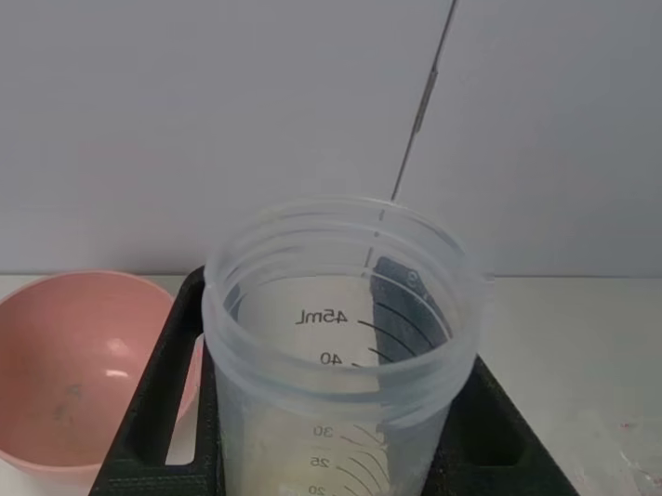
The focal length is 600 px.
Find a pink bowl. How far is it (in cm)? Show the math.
Pixel: (59, 345)
Endpoints: (8, 461), (92, 271)
Size in pixels = √((92 - 8)² + (461 - 271)²) = 208 px
Physical size ≈ 13.7 cm
Depth = focal length × physical size / size in pixels = 600 × 13.7 / 208 = 39.5 cm
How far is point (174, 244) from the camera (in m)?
0.492
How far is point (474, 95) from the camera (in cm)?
40.2
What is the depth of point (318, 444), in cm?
7.7
